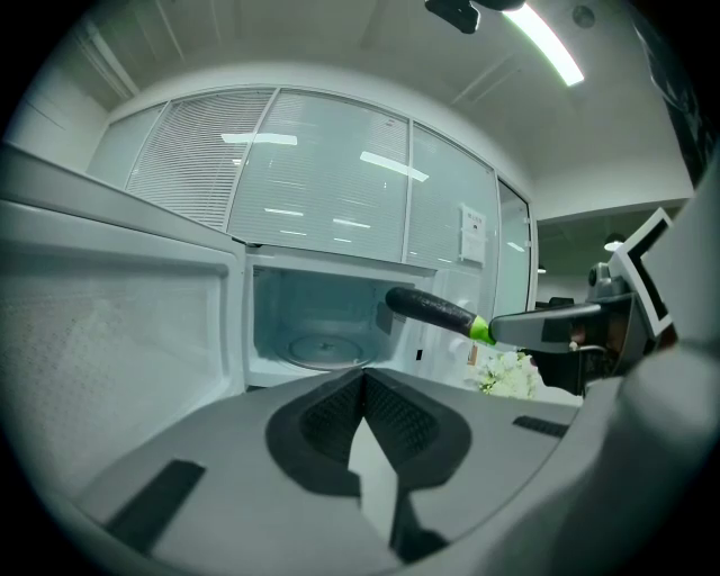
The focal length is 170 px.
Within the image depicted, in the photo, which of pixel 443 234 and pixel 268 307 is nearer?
pixel 268 307

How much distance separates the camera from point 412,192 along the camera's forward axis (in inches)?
42.26

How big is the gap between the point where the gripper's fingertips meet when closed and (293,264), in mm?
199

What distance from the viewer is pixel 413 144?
3.492 feet

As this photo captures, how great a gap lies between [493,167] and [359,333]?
2.228m

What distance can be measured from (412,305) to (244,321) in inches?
9.67

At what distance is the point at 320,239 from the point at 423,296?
83.0 centimetres

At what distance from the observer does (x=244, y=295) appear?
225 mm

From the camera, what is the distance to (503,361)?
288 mm

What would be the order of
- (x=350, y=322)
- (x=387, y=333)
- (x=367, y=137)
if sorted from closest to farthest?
(x=387, y=333), (x=350, y=322), (x=367, y=137)

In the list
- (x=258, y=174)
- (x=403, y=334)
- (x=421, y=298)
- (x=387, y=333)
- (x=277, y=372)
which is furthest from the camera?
(x=258, y=174)

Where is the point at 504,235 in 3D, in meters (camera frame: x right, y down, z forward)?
(1.620, -0.588, 1.546)

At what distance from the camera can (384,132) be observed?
39.05 inches

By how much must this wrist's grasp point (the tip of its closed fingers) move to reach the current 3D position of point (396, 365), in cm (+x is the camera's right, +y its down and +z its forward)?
(6.4, 10.7, 21.9)

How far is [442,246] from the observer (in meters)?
1.173

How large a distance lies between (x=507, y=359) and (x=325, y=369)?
383 mm

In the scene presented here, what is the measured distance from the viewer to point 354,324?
55.2 cm

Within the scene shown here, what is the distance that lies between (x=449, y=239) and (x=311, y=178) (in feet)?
3.457

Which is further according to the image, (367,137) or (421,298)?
(367,137)

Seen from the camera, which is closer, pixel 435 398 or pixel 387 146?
pixel 435 398

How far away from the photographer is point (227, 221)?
30.32 inches

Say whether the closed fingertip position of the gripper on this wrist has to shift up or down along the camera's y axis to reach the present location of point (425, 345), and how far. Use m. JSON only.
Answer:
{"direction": "down", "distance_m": 0.060}

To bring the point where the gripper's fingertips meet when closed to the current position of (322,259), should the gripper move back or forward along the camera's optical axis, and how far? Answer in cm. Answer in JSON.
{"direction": "forward", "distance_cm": 14.9}

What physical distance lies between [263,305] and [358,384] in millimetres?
370

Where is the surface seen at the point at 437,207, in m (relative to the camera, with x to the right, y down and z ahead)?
(0.565, -0.599, 1.142)

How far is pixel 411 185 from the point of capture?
3.509ft

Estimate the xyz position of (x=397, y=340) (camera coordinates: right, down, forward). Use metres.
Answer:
(0.077, 0.113, 0.348)
